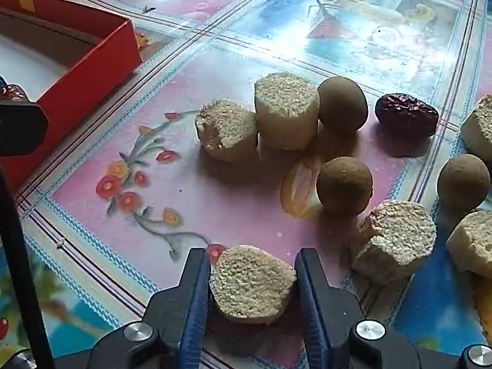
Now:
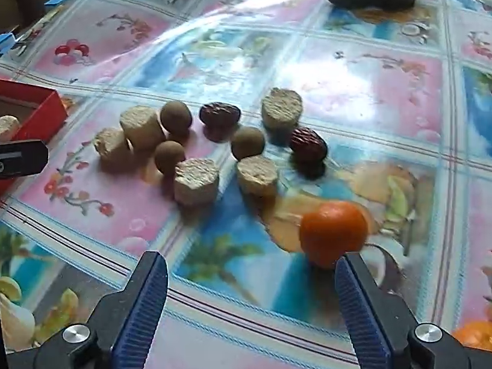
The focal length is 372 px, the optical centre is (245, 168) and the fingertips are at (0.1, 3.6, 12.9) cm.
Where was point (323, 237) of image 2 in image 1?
out of view
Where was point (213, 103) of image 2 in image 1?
[400, 96]
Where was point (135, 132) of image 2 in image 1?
[282, 121]
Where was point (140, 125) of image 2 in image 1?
[295, 113]
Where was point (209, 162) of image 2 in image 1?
[421, 213]
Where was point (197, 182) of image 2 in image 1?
[407, 252]
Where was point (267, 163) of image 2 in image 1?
out of view
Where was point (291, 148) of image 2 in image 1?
out of view
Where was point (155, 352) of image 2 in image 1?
out of view
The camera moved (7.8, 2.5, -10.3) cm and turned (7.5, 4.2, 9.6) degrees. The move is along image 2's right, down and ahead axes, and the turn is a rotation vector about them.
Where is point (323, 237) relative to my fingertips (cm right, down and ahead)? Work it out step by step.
Match in image 1: out of view, so can't triangulate
Estimated depth ≈ 17.0 cm
Right of the camera ≈ 3.7 cm
Down from the camera ≈ 3.3 cm
Offset = (right, down, depth) − fingertips = (3.7, 3.3, 17.0) − (0.1, 3.6, 12.9) = (3.6, -0.3, 4.1) cm
Would closing now pinch that exact spot? no
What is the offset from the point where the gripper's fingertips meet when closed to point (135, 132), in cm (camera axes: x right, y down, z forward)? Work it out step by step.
Match in image 1: (282, 121)
Lens distortion: small
Without the rotation = (282, 121) rotated by (-7.5, -4.2, -9.6) degrees = (250, 167)
Shift in x = 250 − 135 = 115 px
Pixels from centre = 250 − 245 = 5 px
Depth = (focal length × move right − pixels from centre × move ahead) ÷ shift = (372 × 7.8 − 5 × (-10.3)) ÷ 115 = (2901.6 − (-51.5)) ÷ 115 = 2953.1 ÷ 115 = 25.7 cm
Right of the camera ≈ -7.9 cm
Down from the camera ≈ -2.6 cm
Offset = (right, down, depth) − fingertips = (-7.9, -2.6, 25.7) − (0.1, 3.6, 12.9) = (-8.0, -6.2, 12.8) cm
Would closing now pinch that exact spot? no
